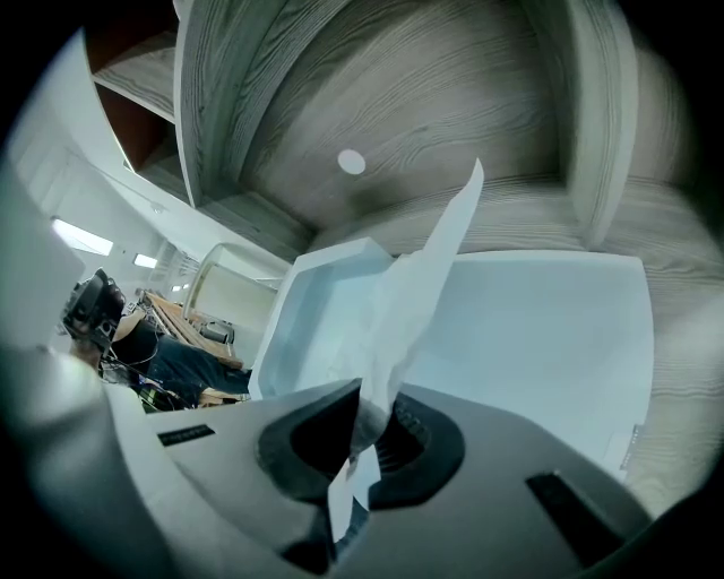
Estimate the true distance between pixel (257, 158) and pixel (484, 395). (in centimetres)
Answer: ~54.2 centimetres
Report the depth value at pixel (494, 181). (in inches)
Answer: ~7.5 inches
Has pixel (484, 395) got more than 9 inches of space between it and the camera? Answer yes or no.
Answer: No
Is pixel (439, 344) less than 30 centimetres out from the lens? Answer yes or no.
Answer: Yes
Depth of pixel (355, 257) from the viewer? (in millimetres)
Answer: ~226 millimetres
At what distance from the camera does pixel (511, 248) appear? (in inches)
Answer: ~6.0 inches
